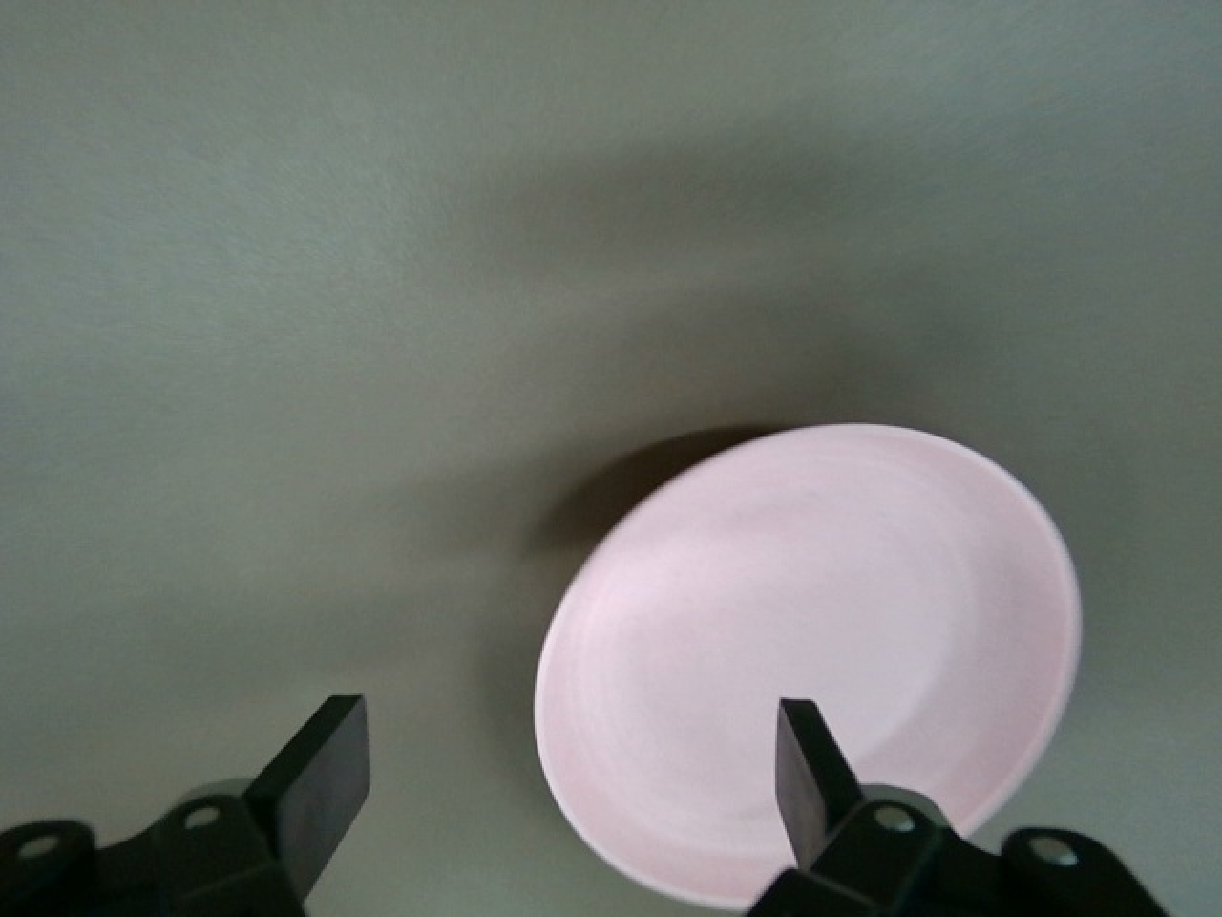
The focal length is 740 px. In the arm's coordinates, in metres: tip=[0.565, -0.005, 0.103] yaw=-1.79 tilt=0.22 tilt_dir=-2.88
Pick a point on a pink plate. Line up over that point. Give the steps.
Pink plate: at (812, 650)
Where the gripper would land: (559, 595)
Gap right in the picture: about 0.097 m
Gap up in the picture: about -0.044 m
Picture right, in the arm's axes = (cos(yaw), sin(yaw)) = (cos(-1.79), sin(-1.79)) = (-0.217, -0.976)
Picture up, in the arm's axes = (-sin(yaw), cos(yaw)) = (0.976, -0.217)
Move = gap right * picture right + gap up * picture up = 0.097 * (-0.217, -0.976) + (-0.044) * (0.976, -0.217) = (-0.064, -0.085) m
New position = tip + move = (0.565, -0.005) + (-0.064, -0.085) = (0.501, -0.090) m
Length of the move = sqrt((-0.064)^2 + (-0.085)^2) = 0.106 m
Lined up to begin with (within 0.02 m)? 0.106 >= 0.02, so no
